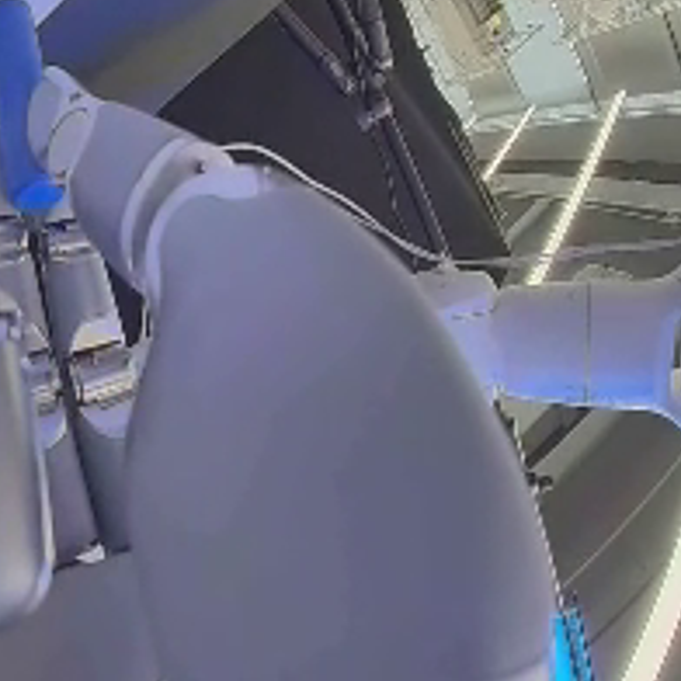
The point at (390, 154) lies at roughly 67 cm from the camera.
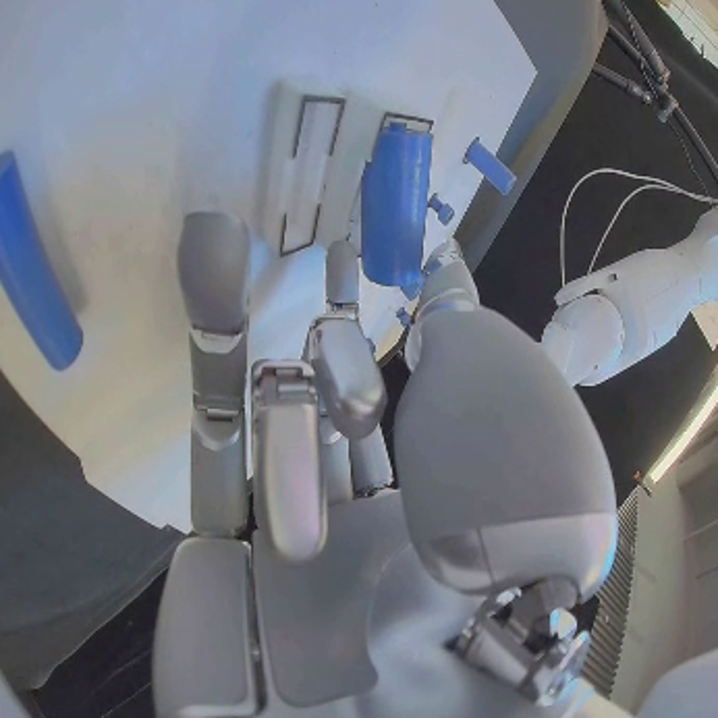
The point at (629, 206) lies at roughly 41 cm from the camera.
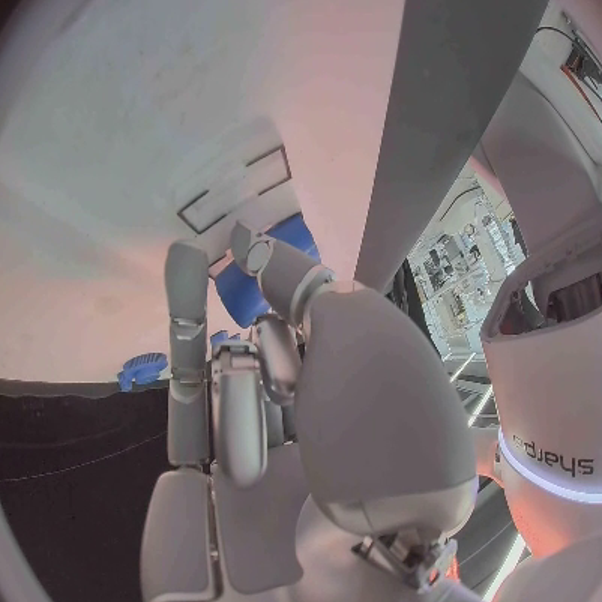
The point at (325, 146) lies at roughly 10 cm from the camera.
